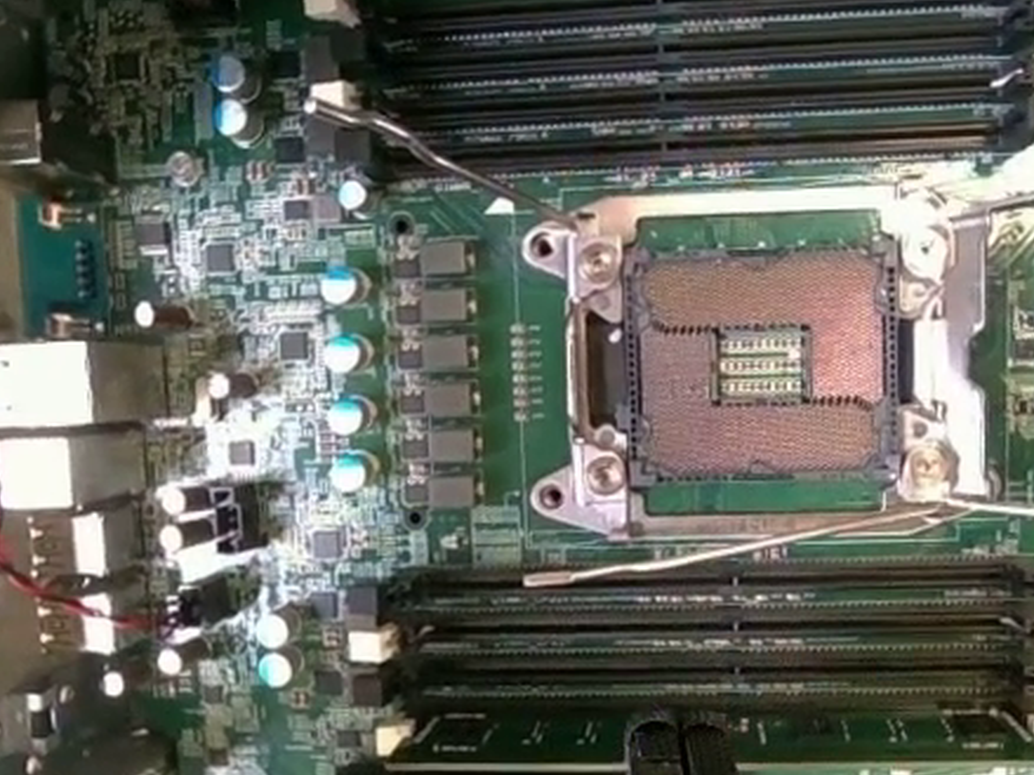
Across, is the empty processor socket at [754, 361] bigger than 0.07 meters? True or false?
false
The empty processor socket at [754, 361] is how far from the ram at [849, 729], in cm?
8.1 centimeters
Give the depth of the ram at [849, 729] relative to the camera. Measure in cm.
19.3 centimeters
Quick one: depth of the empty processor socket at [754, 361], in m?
0.204 meters
